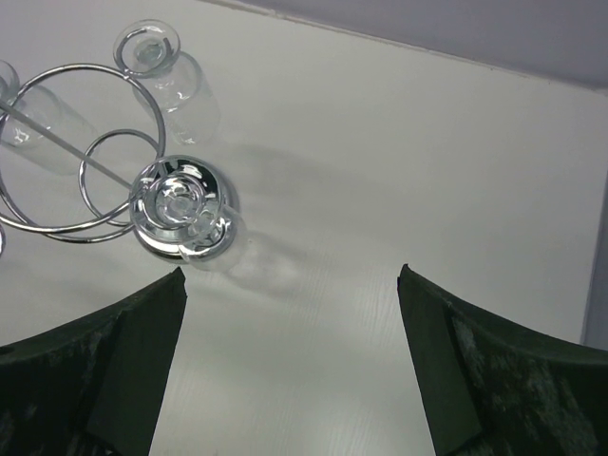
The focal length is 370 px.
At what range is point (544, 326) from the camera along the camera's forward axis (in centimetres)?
46.5

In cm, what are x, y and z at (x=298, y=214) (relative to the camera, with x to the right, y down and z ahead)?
(-1.1, -2.2, 51.3)

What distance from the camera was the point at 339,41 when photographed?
572 mm

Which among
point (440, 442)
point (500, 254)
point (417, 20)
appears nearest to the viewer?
point (440, 442)

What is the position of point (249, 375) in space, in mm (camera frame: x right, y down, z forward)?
(-72, 184, 469)

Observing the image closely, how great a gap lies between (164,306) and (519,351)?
0.105 m

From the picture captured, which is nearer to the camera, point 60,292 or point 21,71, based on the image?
point 60,292

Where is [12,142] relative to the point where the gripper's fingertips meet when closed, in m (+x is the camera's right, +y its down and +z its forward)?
(-0.257, -0.098, 0.181)

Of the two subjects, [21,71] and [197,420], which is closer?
[197,420]

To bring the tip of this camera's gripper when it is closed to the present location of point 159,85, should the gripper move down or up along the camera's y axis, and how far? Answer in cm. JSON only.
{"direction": "up", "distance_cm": 14.1}

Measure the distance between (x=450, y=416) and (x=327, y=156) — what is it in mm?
461

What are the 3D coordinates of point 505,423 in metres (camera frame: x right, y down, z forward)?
(0.037, 0.036, 0.069)

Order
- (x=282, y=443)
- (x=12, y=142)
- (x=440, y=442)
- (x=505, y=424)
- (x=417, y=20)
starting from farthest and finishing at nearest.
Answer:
(x=417, y=20) > (x=282, y=443) > (x=12, y=142) > (x=440, y=442) > (x=505, y=424)

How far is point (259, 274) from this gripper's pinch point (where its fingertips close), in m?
0.355

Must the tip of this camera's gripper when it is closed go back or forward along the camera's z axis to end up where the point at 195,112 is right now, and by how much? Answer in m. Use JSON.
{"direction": "forward", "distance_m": 0.223}

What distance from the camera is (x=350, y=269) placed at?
49.3 cm

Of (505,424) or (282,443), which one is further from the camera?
(282,443)

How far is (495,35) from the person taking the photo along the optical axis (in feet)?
1.674

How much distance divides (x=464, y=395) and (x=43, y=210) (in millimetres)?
615

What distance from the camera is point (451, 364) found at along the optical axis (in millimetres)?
95

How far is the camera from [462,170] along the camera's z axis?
0.516 m

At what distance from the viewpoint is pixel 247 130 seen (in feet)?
1.789

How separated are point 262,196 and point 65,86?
0.368 meters

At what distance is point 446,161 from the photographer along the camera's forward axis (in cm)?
52.0

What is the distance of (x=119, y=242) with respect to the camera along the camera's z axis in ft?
1.696

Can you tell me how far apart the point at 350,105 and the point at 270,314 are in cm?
31.9
